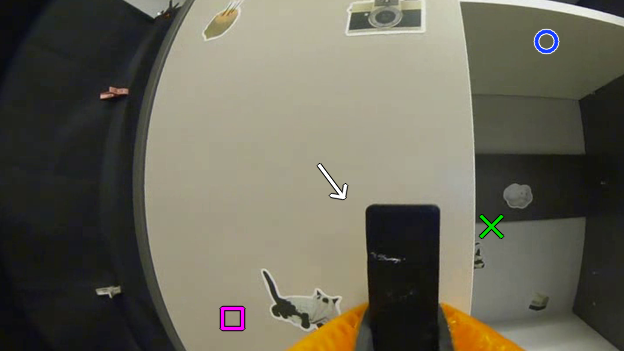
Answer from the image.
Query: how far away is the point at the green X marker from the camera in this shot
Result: 0.365 m
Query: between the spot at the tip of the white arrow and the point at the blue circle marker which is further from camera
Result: The point at the blue circle marker
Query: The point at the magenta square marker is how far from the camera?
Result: 0.183 m
